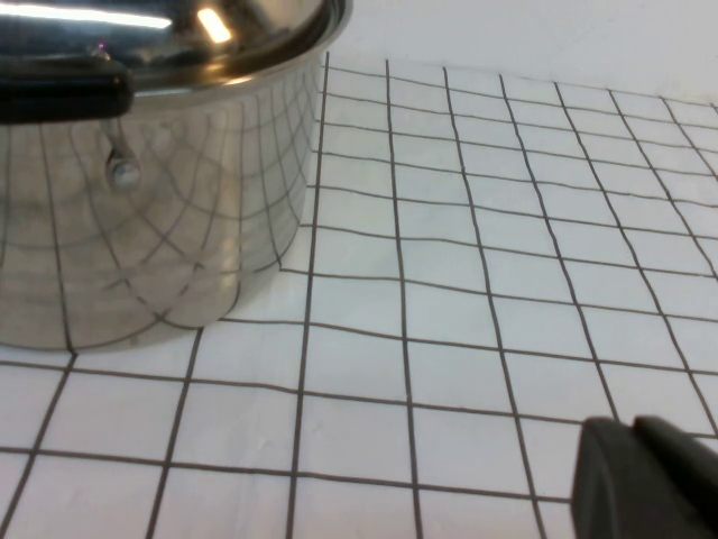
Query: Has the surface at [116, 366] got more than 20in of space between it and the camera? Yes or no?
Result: no
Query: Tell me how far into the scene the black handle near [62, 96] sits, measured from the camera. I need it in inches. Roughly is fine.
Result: I'd say 7in.
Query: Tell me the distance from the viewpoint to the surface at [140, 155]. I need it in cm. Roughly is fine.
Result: The depth is 22cm.
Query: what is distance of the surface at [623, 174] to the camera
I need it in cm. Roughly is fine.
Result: The surface at [623, 174] sits about 46cm away.
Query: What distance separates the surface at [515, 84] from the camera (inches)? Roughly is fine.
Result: 21in from the camera.
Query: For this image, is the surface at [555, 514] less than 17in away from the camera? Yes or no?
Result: yes
